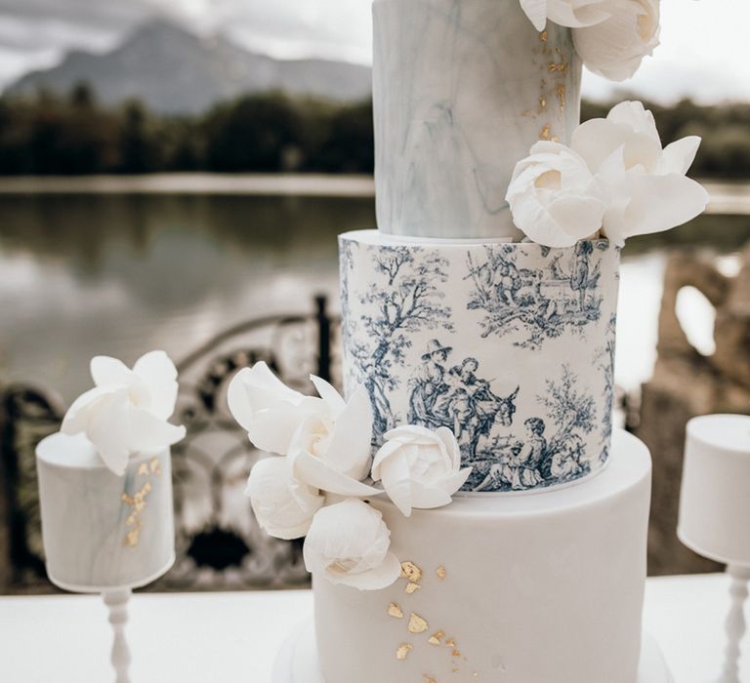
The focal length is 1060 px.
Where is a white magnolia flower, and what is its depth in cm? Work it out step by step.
Pixel: (639, 172)
Edges: (604, 119), (676, 224)
Size in pixels = √((676 - 604)² + (224 - 119)²) = 127 px
Physical size ≈ 6.8 cm
Depth = focal length × physical size / size in pixels = 1060 × 6.8 / 127 = 56.8 cm
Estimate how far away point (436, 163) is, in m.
0.596
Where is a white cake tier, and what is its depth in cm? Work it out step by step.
Pixel: (486, 349)
Edges: (342, 269), (611, 420)
Size in pixels = √((611 - 342)² + (420 - 269)²) = 308 px
Physical size ≈ 17.2 cm
Depth = focal length × physical size / size in pixels = 1060 × 17.2 / 308 = 59.2 cm
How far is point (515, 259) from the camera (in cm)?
57.6
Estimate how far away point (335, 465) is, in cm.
57.0
